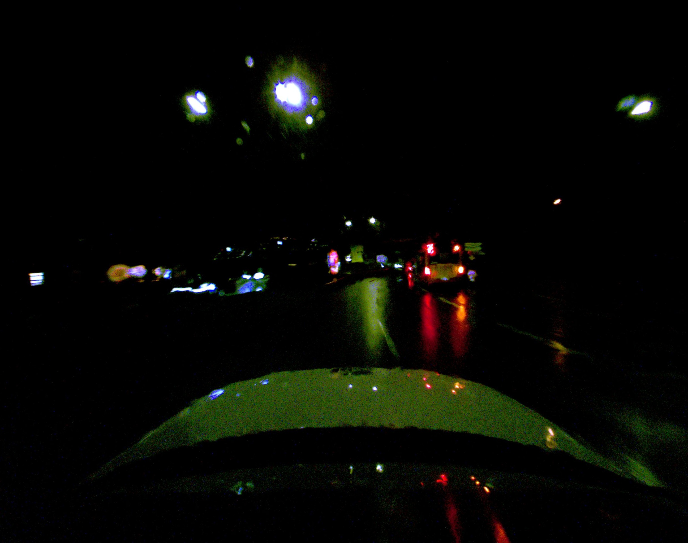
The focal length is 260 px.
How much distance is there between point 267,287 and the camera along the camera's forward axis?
19.9 m

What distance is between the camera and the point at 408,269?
2201 inches

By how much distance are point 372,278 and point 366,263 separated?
2.77 meters

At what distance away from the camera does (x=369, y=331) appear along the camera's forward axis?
20.5 feet

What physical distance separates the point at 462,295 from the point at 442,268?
89.8 inches

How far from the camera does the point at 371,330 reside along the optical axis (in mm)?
6351

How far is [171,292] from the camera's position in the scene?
1946 cm

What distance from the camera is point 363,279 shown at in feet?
151

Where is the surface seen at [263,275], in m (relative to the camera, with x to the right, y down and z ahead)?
(-9.52, 0.61, 28.67)

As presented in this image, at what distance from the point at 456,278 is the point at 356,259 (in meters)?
29.2

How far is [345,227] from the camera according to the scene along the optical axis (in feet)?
150

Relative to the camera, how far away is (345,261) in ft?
153

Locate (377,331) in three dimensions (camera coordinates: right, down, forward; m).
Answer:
(0.69, 1.46, 6.21)

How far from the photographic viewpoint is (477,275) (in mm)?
21436

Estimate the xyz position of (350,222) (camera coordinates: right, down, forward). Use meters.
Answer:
(0.23, -8.40, 45.73)
